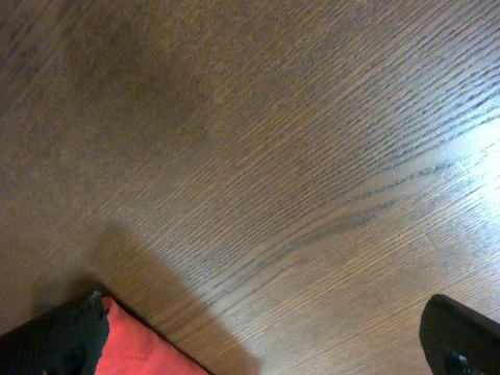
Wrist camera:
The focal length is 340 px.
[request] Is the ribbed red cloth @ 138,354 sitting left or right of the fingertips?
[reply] left
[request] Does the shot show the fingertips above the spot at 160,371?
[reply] yes
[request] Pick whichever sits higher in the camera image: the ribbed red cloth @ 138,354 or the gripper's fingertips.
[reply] the gripper's fingertips
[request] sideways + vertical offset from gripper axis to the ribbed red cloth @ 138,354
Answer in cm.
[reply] 9cm to the left, 13cm down
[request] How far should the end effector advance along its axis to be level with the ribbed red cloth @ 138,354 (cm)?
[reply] 9cm
